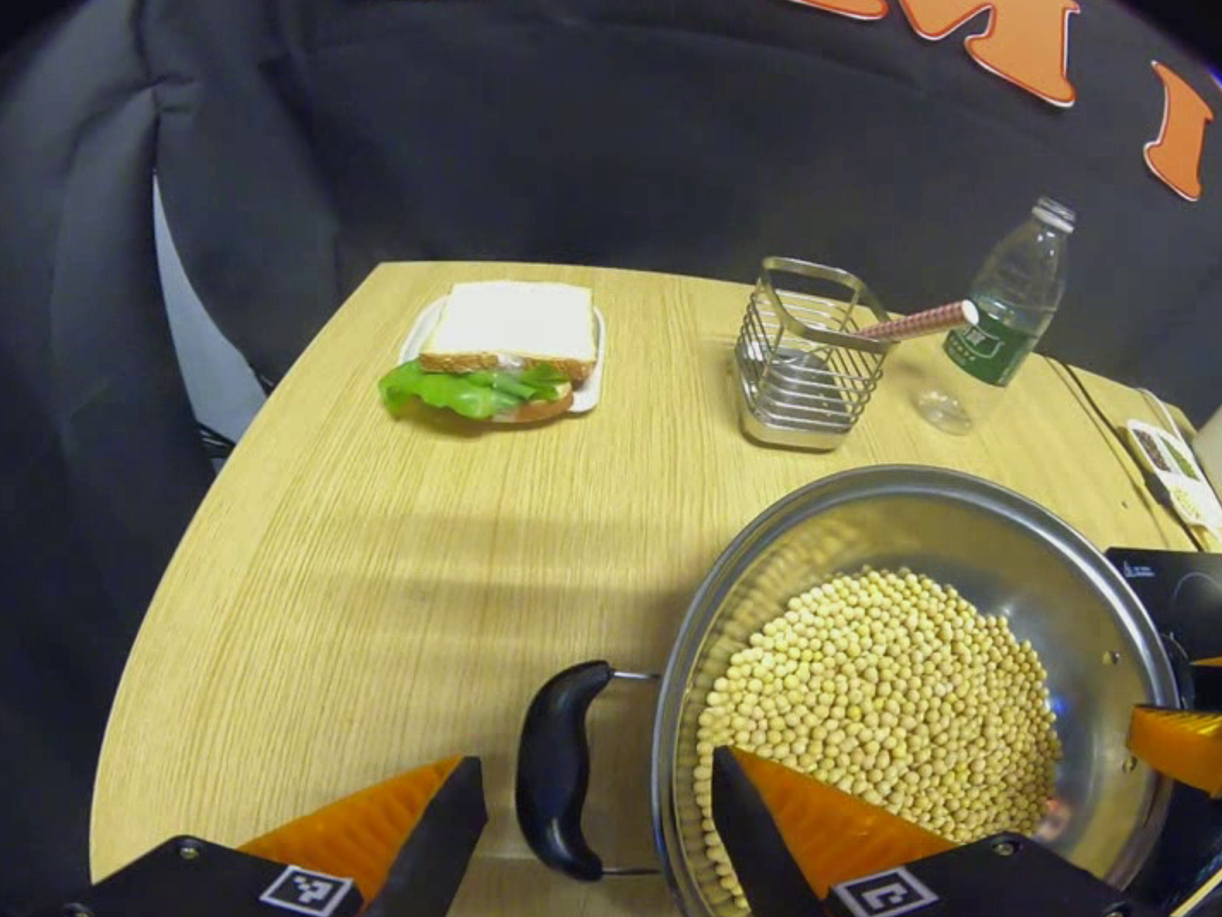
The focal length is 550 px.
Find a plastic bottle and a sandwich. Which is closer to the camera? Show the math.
Plastic bottle: pixel (1015, 291), depth ≈ 26.1 cm
Sandwich: pixel (503, 359), depth ≈ 31.4 cm
Compare the depths: 26.1 < 31.4
Closer to the camera: plastic bottle
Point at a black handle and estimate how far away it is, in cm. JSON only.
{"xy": [558, 751], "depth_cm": 15.0}
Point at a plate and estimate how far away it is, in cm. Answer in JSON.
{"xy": [587, 399], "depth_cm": 34.6}
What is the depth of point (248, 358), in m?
0.60
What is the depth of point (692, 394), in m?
0.38
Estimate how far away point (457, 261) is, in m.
0.51
